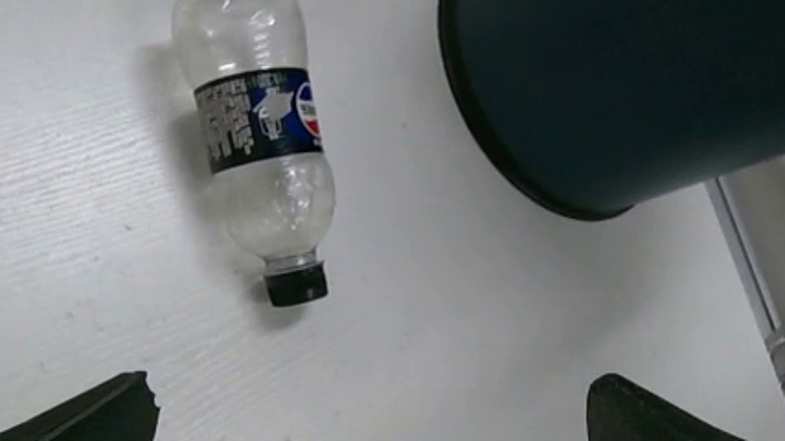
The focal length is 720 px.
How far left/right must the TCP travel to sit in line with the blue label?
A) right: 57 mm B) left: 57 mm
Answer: B
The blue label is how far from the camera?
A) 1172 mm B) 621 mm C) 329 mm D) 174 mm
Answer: C
